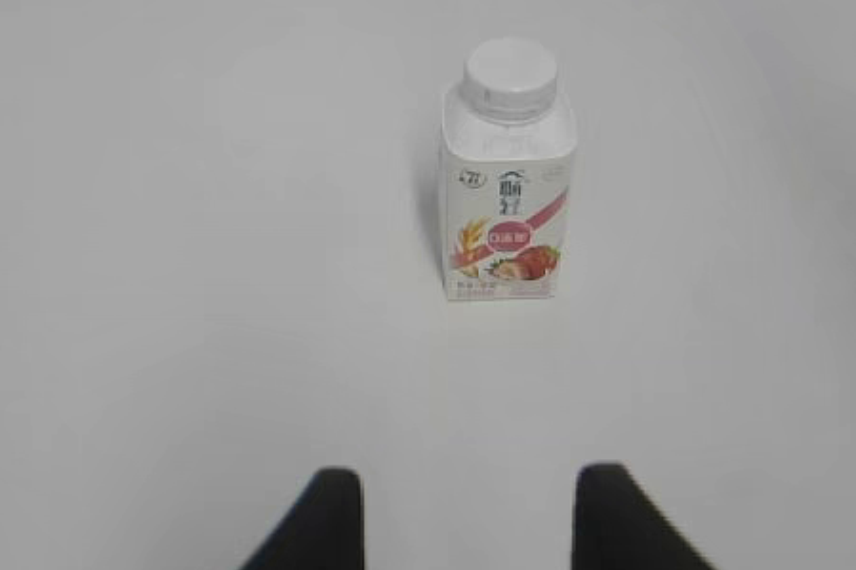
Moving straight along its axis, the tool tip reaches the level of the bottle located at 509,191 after 27 cm.
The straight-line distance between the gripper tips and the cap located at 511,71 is 27 cm.
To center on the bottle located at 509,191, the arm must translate right.
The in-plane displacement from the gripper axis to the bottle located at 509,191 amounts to 2 cm to the right and 4 cm down.
